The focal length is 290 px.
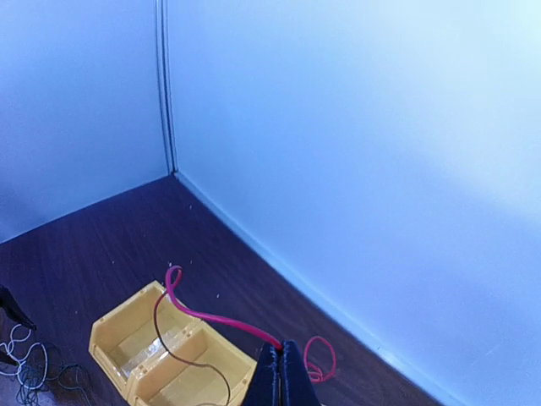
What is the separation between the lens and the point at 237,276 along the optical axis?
0.589m

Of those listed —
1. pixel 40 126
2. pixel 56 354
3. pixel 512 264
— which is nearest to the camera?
pixel 512 264

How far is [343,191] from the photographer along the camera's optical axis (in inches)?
17.33

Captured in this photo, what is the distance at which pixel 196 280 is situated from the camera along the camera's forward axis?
1.869 feet

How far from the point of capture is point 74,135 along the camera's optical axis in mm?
671

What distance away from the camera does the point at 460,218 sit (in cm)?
30.4

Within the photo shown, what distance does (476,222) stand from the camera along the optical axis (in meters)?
0.287

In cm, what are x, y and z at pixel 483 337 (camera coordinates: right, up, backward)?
(30.4, -19.8, -30.8)

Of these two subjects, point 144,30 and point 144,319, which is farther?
point 144,30

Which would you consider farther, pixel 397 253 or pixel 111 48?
pixel 111 48

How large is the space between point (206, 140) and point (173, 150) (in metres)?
0.247

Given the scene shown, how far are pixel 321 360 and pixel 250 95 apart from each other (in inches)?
19.88

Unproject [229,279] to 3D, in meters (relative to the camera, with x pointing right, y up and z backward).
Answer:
(-0.094, -0.164, -0.580)

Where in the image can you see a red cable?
(220, 320)

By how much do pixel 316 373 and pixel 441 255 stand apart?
0.916ft

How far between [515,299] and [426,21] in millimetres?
355

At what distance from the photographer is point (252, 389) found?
6.3 cm

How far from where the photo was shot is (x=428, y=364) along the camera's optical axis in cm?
39.9
